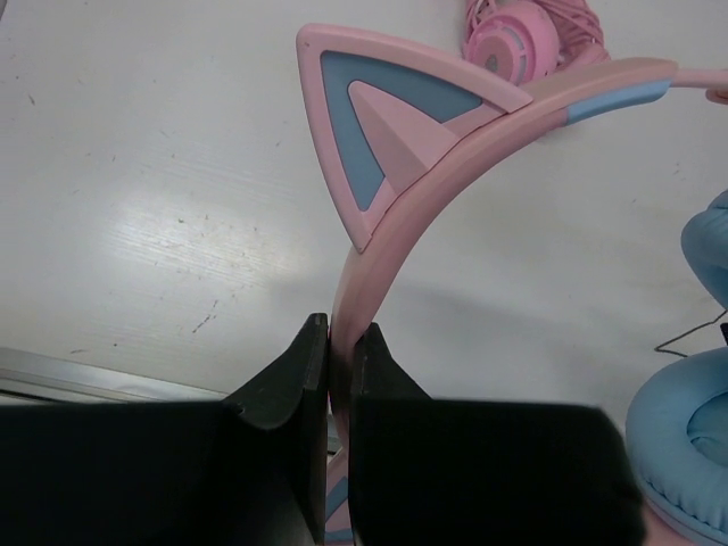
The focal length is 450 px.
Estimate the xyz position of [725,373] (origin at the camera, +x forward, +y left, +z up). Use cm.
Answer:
(16.7, -13.6, -3.6)

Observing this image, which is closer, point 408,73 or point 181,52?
point 408,73

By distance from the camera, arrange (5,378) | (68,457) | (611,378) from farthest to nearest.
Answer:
1. (611,378)
2. (5,378)
3. (68,457)

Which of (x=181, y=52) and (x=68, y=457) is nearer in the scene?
(x=68, y=457)

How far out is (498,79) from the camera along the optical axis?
0.099 m

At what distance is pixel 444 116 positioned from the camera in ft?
0.339

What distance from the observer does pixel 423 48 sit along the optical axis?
100mm

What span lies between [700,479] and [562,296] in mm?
425

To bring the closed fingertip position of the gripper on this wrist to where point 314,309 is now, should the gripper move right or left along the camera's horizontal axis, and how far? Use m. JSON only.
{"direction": "left", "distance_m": 0.048}

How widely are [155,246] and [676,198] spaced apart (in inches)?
25.77

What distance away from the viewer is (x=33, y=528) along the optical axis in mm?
29

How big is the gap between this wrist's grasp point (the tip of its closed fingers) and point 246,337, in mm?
344

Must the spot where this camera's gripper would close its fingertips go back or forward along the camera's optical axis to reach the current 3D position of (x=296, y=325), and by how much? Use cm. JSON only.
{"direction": "forward", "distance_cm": 33.1}

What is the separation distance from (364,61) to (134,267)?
1.378 ft

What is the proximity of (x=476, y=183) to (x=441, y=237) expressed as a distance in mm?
80

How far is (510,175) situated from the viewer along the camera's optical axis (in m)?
0.545

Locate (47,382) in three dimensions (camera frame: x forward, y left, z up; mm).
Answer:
(430, 309, -103)

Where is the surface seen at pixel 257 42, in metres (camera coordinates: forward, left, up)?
(0.489, 0.117, 0.259)

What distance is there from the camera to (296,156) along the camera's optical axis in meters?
0.491

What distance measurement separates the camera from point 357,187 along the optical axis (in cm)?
10.9

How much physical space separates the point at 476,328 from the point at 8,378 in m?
0.485

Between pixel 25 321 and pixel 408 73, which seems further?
pixel 25 321

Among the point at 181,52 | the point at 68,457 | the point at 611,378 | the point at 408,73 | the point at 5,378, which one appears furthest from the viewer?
the point at 611,378

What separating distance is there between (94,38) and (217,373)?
0.367 meters

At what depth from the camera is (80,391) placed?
0.435 m

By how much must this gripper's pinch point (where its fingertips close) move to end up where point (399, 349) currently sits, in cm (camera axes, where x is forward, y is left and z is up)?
(35.3, -4.6, -6.5)

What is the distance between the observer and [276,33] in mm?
495
